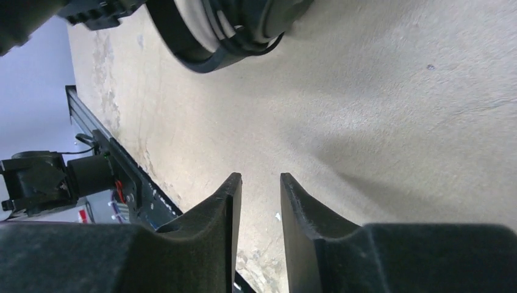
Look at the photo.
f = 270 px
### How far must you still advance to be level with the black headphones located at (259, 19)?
0.039 m

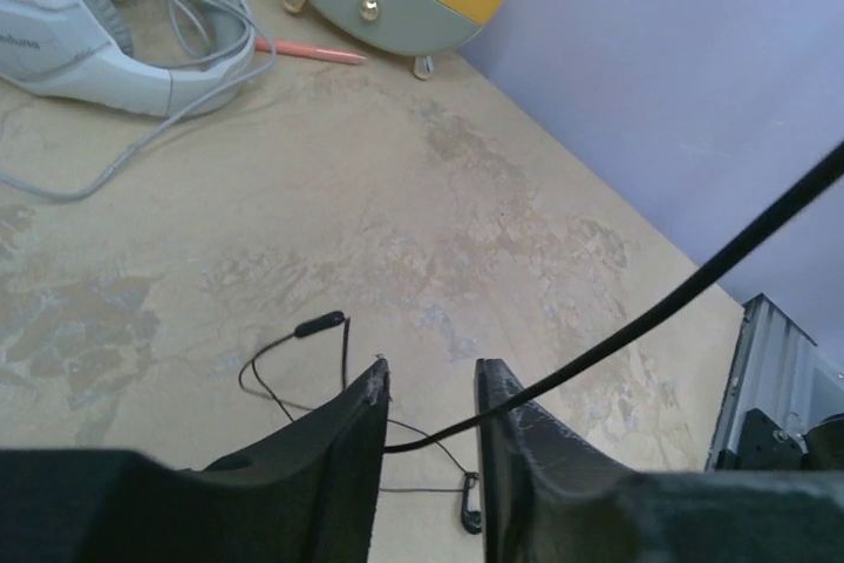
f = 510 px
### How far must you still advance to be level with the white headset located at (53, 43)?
0.250 m

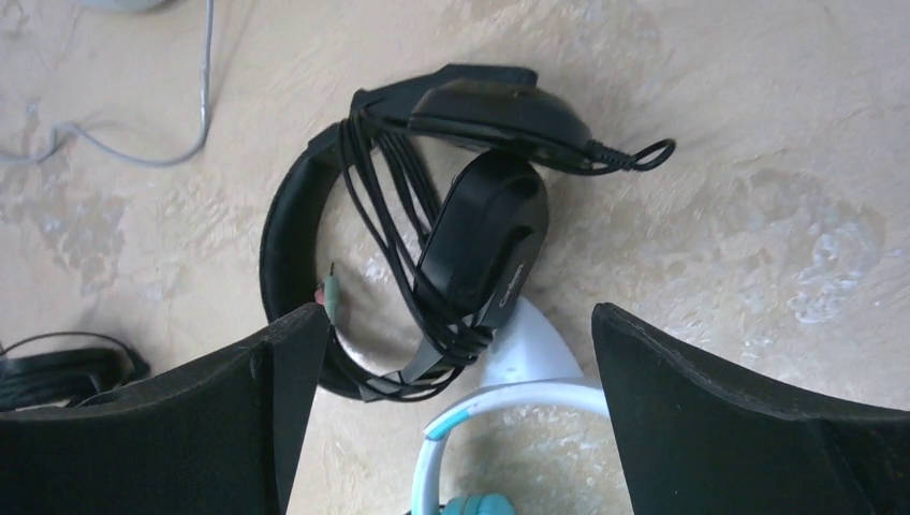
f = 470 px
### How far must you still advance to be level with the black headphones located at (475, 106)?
0.091 m

